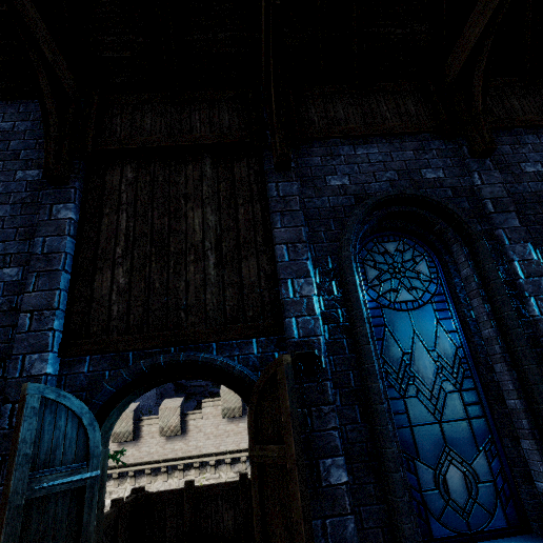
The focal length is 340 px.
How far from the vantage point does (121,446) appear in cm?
2182

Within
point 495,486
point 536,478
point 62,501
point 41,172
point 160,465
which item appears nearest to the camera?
point 62,501

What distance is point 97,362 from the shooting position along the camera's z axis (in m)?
3.85

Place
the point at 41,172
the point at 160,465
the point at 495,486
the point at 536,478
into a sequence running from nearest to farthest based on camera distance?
the point at 536,478, the point at 495,486, the point at 41,172, the point at 160,465

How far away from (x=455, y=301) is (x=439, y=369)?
983 mm

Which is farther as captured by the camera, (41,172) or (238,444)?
(238,444)

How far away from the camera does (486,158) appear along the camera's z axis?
4945 millimetres

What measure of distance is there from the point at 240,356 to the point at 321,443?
4.11 feet

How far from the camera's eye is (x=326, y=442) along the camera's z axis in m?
3.43

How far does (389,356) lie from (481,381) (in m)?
1.15

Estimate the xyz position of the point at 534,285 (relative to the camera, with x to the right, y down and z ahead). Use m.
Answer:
(3.30, 0.18, 4.17)

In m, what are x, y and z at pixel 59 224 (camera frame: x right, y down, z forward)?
(-2.71, -0.60, 4.35)

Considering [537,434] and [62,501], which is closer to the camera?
[62,501]

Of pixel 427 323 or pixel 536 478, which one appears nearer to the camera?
pixel 536 478

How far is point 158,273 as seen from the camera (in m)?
4.27

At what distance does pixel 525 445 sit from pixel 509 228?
8.70 ft

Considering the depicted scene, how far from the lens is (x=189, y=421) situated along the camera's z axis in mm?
22486

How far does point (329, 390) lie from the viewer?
3.63 metres

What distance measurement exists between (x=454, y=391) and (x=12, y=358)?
5.07 metres

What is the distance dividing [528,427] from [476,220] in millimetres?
2594

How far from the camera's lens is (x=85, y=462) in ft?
11.0

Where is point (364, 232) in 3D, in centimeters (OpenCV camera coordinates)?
(135, -57, 483)

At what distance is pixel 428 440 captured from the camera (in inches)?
153
